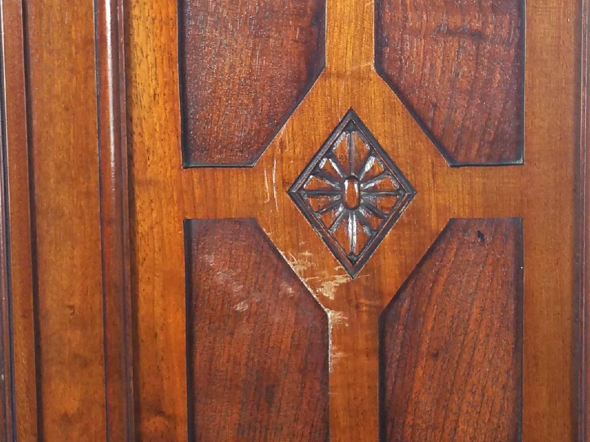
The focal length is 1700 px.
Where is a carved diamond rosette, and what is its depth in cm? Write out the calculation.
Position in the image: (352, 192)
Edge pixels: (349, 110), (353, 273)
Size in pixels = sqrt((353 - 349)^2 + (273 - 110)^2) = 163 px
True size ≈ 8.2 cm
Distance from the camera = focal length * true size / size in pixels = 1700 * 8.2 / 163 = 85.5 cm
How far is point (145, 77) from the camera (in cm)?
85.0
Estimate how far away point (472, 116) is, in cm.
85.0
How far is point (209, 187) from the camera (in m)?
0.855
